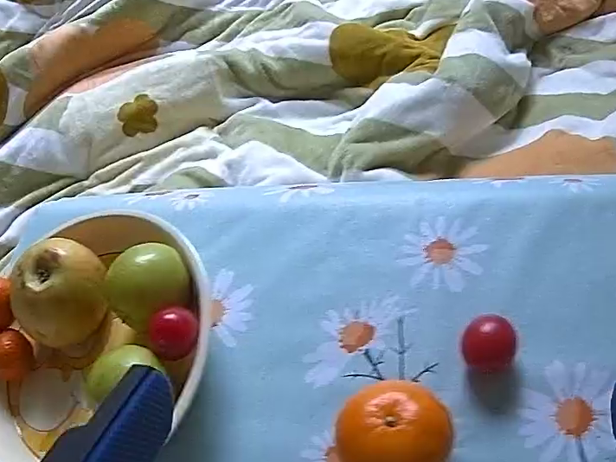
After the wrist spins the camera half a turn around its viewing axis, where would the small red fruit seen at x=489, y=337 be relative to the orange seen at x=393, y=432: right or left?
left
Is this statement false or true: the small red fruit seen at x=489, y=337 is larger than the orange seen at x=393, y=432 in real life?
false
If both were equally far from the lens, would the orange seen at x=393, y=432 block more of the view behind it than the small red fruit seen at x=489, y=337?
yes
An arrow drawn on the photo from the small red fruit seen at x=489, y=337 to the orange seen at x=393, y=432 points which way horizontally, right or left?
left
